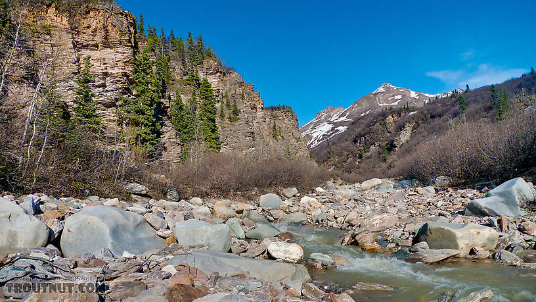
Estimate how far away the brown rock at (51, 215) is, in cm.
538.3
